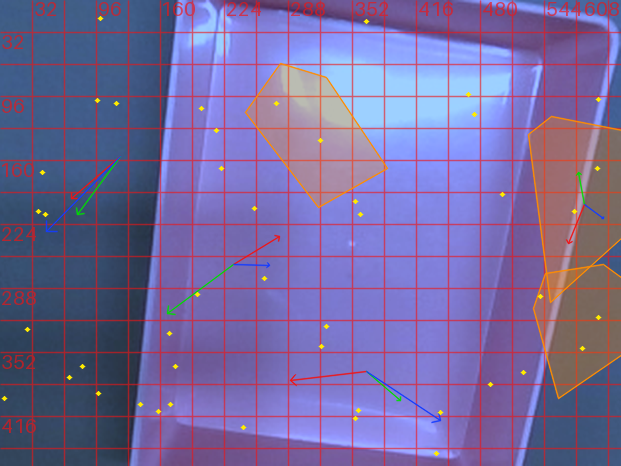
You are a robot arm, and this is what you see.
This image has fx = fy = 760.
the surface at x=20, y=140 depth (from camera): 528 mm
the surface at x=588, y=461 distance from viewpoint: 566 mm
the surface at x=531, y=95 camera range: 525 mm
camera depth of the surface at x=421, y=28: 506 mm
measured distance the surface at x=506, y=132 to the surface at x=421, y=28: 92 mm
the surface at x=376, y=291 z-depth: 545 mm
